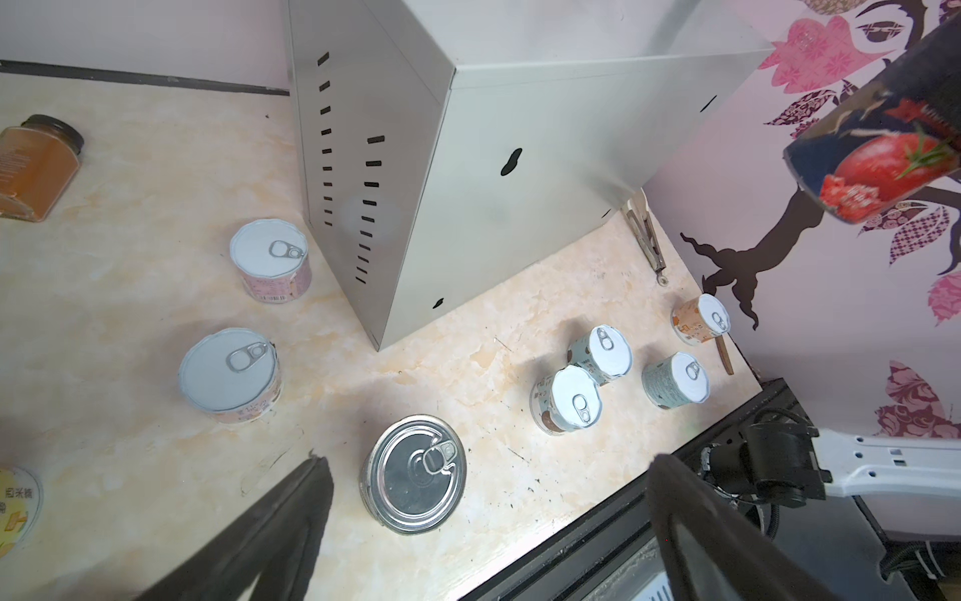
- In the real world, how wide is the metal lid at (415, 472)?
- 8.4 cm
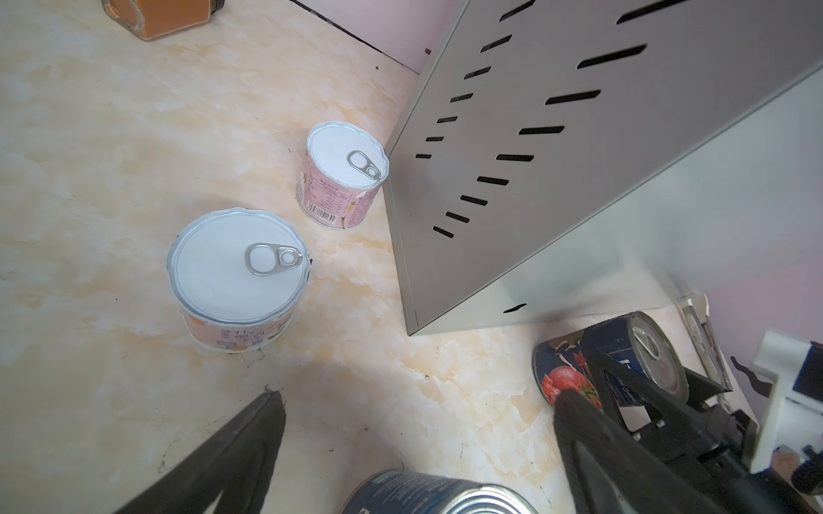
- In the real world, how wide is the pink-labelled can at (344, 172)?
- 6.8 cm
